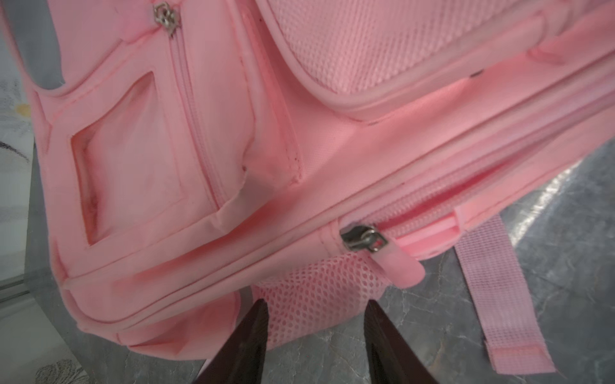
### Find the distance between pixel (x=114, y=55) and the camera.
5.3 inches

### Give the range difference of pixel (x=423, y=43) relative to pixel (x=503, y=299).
-2.1 inches

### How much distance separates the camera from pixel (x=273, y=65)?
3.6 inches

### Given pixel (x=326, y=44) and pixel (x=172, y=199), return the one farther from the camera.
pixel (x=172, y=199)

